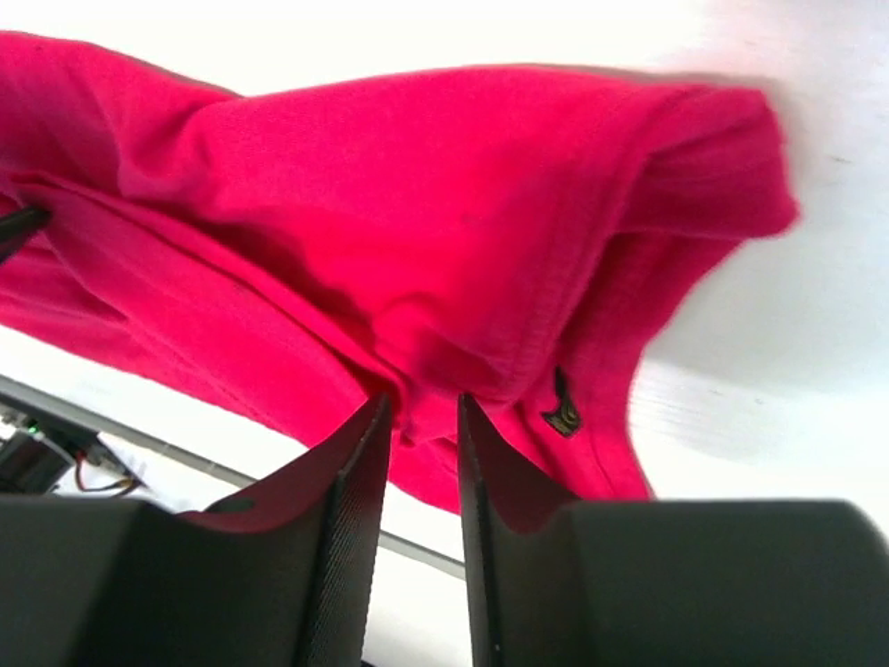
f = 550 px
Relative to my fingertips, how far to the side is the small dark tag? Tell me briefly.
Estimate: 5 cm right.

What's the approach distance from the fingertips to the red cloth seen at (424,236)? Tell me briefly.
4 cm or so.

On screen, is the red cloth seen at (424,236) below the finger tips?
No.

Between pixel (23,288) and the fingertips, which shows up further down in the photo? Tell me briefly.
In the photo, the fingertips appear further down.

